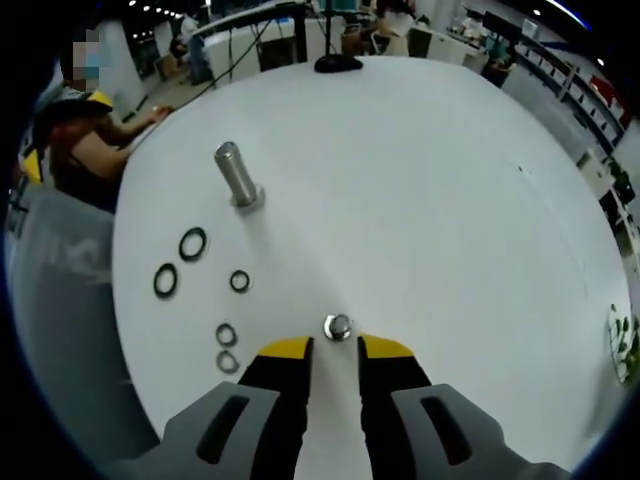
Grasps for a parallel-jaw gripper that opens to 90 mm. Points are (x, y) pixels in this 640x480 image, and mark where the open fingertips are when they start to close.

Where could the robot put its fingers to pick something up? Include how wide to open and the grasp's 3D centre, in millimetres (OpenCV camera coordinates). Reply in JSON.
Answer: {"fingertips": [[216, 184], [258, 170]], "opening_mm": 37, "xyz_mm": [-73, -54, 154]}

